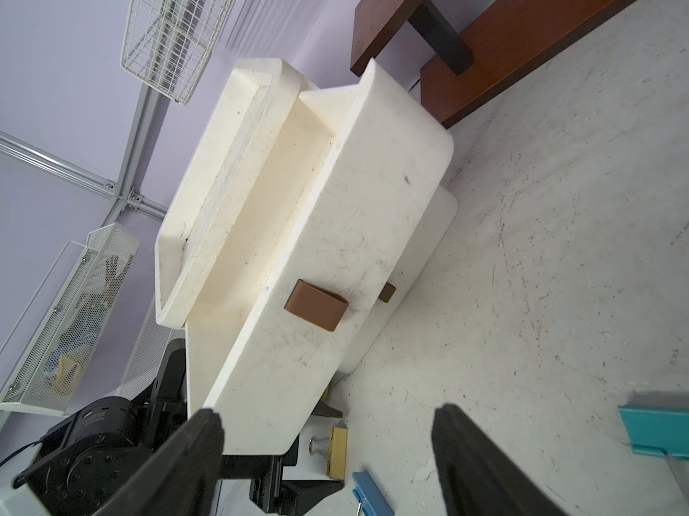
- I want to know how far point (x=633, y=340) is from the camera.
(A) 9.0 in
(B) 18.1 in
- A
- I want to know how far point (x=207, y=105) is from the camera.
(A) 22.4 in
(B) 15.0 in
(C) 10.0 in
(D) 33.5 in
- A
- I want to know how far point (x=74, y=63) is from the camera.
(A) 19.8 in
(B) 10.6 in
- A
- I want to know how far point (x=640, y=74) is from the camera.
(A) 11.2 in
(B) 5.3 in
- A
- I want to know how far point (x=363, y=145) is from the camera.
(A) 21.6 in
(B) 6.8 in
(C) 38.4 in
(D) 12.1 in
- B
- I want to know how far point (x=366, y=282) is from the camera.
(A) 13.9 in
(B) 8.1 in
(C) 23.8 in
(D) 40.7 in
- B
